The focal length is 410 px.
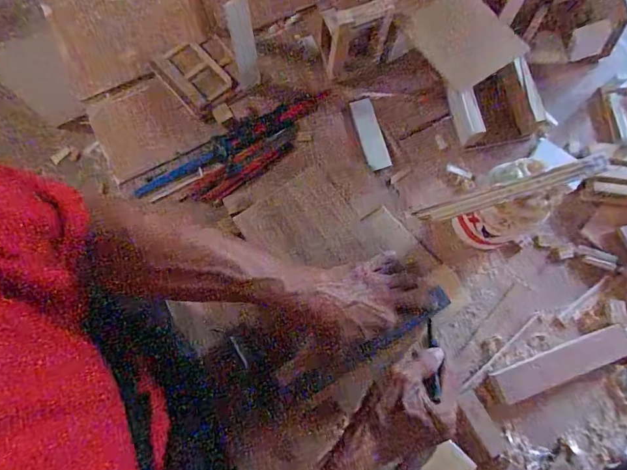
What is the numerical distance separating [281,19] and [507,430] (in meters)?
0.655

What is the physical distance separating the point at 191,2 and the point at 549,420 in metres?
0.785

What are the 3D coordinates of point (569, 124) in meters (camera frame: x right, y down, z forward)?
(0.378, -0.164, 0.613)

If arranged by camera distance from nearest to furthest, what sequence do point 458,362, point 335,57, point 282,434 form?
point 282,434
point 458,362
point 335,57

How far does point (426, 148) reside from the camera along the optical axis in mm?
586

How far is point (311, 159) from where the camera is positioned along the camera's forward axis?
0.568 m

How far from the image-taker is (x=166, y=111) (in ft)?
1.961

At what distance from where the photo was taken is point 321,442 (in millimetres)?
374

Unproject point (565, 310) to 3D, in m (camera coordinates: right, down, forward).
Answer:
(0.322, 0.097, 0.536)

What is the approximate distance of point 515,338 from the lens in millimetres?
525

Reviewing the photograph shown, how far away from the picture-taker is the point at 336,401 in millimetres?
394

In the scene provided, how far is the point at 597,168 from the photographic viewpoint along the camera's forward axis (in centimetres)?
41.9

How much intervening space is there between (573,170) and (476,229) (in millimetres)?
120

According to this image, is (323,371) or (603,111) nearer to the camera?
(323,371)

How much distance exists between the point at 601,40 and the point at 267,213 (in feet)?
1.772

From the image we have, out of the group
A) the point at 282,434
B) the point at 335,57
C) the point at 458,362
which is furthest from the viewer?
the point at 335,57

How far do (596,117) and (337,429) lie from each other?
1.875 ft

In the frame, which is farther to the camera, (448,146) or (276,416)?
(448,146)

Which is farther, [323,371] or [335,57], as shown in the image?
[335,57]

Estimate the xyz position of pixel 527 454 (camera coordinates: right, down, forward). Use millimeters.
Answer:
(246, 253, 486)

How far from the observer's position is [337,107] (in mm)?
593

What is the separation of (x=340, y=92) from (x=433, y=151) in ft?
0.519

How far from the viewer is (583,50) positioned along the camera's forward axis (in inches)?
23.92
